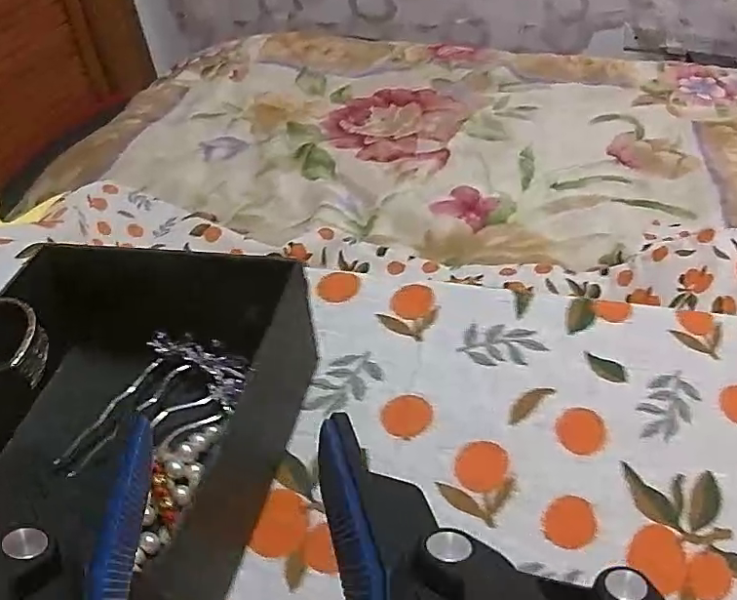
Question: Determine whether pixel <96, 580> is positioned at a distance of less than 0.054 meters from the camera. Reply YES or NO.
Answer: NO

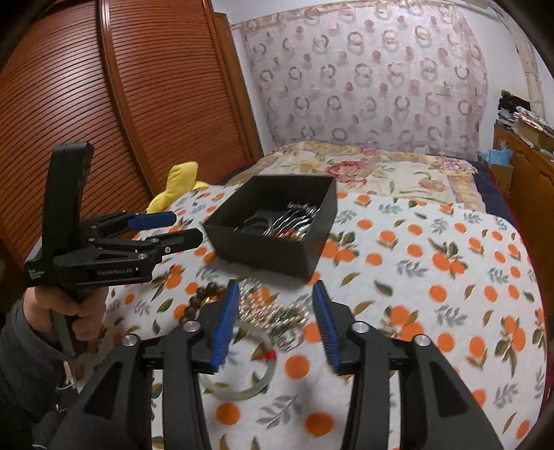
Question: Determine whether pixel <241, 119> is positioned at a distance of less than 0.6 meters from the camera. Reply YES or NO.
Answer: NO

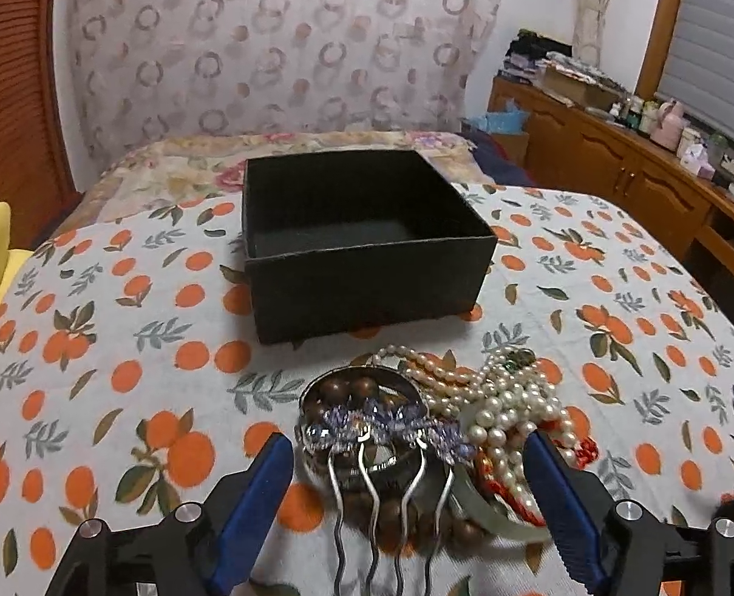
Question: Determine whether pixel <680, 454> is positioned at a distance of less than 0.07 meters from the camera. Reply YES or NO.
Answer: NO

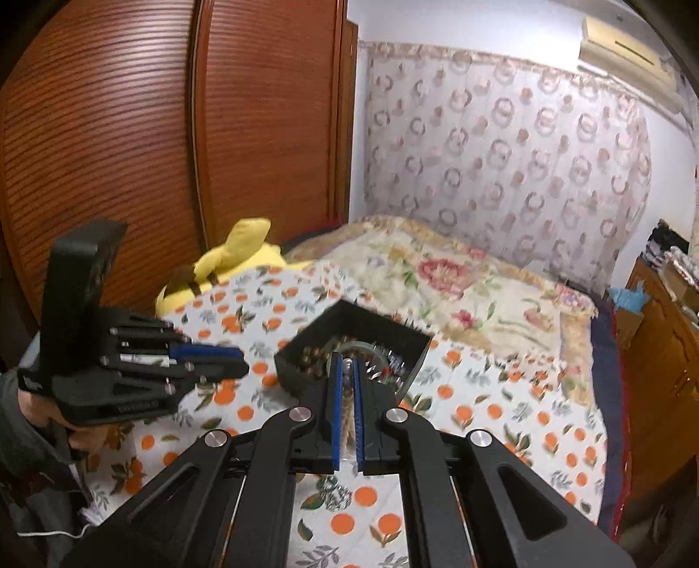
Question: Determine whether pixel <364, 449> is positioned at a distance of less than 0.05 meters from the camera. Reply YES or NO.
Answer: NO

